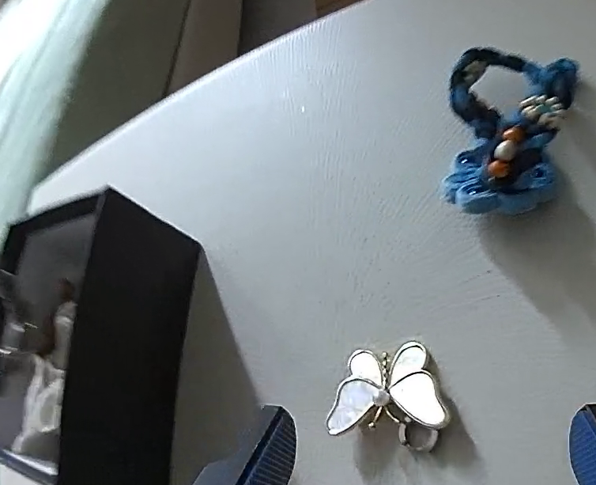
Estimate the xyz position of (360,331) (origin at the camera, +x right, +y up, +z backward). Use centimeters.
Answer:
(2.1, -3.0, -16.2)

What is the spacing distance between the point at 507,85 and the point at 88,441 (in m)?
0.203

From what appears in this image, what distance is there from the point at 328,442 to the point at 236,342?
0.185ft

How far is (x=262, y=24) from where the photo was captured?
113.3 cm

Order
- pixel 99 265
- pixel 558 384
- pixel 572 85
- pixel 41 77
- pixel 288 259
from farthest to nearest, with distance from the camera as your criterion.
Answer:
pixel 41 77
pixel 288 259
pixel 99 265
pixel 572 85
pixel 558 384

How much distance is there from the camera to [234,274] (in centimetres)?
20.4

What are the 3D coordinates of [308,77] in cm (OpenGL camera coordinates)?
(0.2, 8.1, -23.2)

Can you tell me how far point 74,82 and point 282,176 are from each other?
0.403m

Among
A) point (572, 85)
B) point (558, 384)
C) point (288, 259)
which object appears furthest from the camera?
point (288, 259)

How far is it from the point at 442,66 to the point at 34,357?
0.242 meters

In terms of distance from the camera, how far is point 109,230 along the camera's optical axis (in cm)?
17.5

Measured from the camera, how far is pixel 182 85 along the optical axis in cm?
69.8

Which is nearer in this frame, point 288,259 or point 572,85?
point 572,85

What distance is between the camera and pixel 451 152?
171mm

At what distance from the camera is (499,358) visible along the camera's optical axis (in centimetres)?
13.3

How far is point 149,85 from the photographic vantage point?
62.0 cm

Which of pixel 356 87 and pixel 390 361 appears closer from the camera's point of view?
pixel 390 361

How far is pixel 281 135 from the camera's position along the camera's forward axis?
0.223m

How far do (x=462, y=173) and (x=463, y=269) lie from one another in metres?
0.031

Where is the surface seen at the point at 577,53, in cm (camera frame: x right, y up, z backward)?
(10.4, 7.8, -15.8)

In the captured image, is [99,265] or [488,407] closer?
[488,407]

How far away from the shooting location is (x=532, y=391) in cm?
12.4

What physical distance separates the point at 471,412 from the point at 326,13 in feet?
3.451
